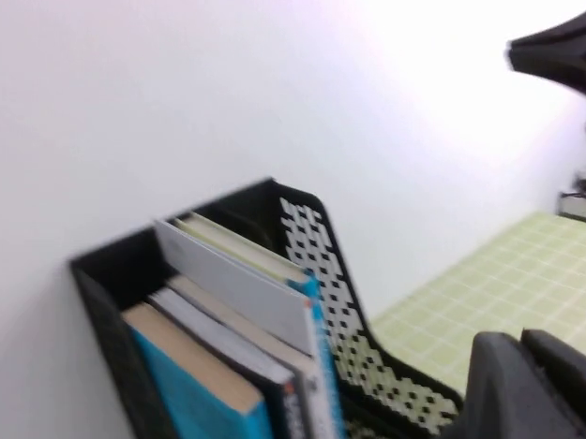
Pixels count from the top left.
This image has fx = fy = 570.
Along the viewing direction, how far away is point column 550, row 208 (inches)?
45.7
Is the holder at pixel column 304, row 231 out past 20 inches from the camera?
yep
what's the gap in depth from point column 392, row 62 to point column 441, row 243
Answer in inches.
7.5
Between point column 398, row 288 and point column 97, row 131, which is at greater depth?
point column 398, row 288
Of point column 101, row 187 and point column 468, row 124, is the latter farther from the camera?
yep
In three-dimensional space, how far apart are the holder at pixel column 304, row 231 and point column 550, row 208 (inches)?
28.4
